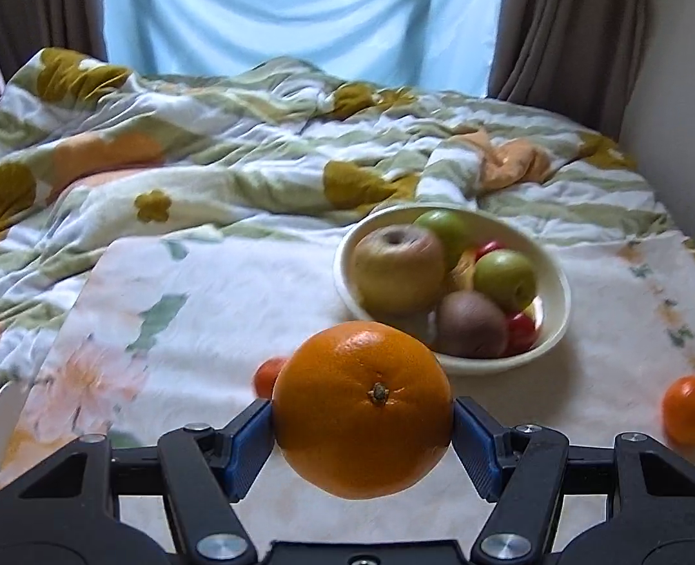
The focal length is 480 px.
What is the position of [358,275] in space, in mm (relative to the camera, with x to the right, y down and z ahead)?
(8, -5, 355)

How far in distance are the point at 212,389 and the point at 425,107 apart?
3.317ft

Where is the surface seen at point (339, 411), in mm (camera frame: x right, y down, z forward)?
(-2, 33, 120)

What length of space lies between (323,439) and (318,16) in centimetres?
153.3

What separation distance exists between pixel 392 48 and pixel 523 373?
1375mm

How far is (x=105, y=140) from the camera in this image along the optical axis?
83.2cm

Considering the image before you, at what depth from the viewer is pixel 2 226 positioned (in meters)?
0.757

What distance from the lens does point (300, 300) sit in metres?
0.395

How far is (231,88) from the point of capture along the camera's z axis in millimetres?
1183

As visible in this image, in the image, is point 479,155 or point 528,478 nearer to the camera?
point 528,478

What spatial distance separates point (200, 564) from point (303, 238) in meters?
0.711

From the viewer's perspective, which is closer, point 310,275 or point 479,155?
point 310,275

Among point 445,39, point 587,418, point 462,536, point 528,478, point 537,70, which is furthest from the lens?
point 445,39

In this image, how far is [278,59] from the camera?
4.240 feet

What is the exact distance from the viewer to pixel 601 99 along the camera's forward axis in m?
1.323

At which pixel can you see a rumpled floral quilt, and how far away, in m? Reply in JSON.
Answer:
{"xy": [171, 171], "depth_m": 0.796}

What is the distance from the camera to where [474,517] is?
0.261m

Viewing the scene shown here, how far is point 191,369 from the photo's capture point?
334mm
